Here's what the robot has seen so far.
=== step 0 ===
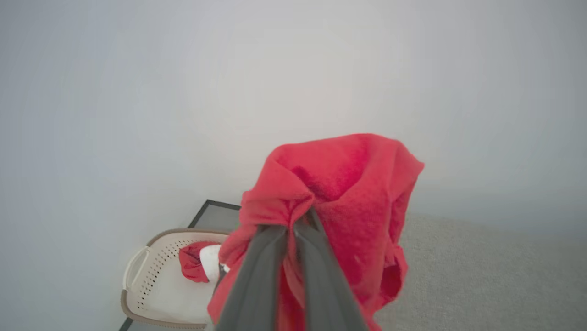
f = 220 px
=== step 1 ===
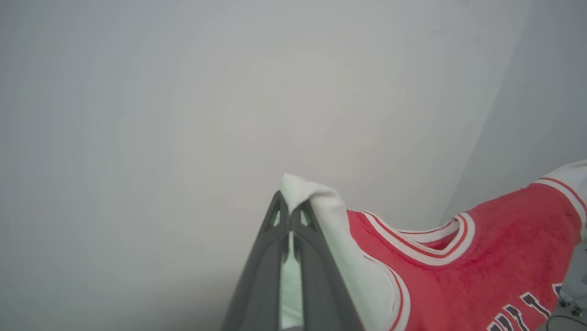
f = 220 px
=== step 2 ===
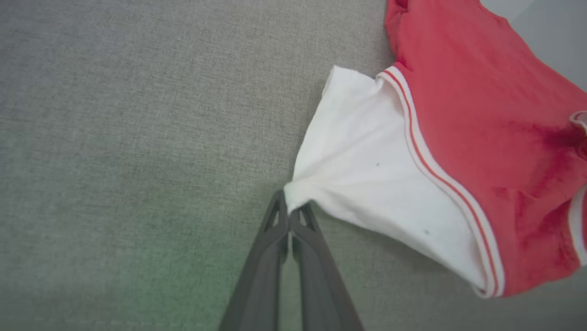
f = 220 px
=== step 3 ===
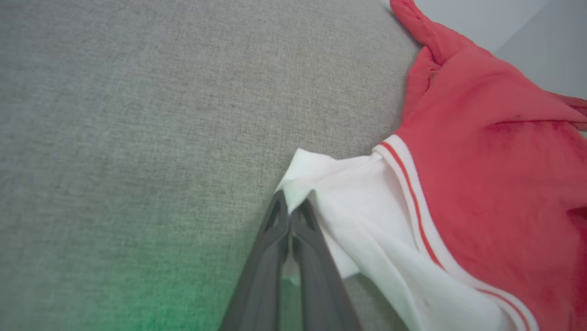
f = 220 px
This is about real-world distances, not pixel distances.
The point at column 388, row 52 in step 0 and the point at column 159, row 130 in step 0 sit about 59.1cm from each other.
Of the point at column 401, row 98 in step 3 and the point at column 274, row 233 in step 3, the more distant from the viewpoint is the point at column 401, row 98 in step 3.
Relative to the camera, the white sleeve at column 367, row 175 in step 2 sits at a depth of 14.6cm.
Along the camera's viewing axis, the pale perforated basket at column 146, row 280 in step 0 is 61.4cm out.
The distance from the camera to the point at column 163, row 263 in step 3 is 8.4cm.
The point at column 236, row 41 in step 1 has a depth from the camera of 35.9cm.
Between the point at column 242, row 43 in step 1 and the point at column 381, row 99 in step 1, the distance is 29.1cm.
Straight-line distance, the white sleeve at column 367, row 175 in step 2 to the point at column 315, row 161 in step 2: 3.6cm.
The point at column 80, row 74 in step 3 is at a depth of 10.0cm.
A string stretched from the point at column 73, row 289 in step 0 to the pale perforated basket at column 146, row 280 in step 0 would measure 17.1cm.
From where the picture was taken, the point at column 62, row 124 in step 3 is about 8.9cm away.
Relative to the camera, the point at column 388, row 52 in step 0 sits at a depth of 36.7cm.
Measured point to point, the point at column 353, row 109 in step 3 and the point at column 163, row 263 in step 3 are 13.0cm apart.
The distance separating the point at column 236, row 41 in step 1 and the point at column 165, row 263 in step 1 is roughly 48.7cm.
